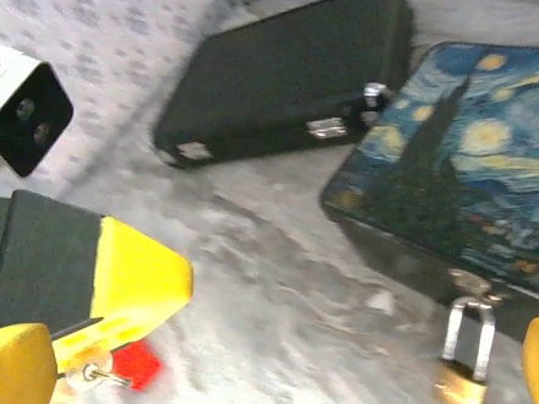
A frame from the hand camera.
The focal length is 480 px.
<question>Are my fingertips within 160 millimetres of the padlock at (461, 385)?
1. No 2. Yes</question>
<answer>1</answer>
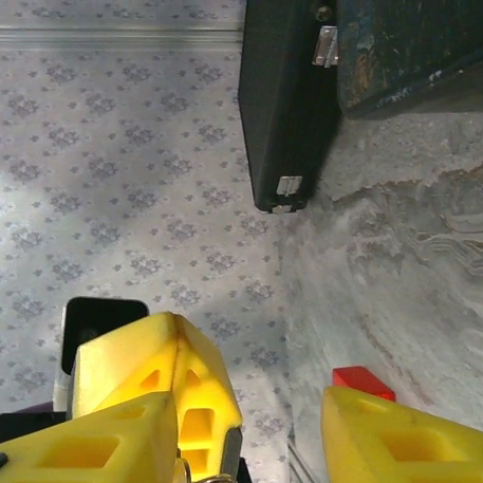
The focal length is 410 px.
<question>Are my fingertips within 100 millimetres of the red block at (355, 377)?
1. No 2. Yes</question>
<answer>1</answer>
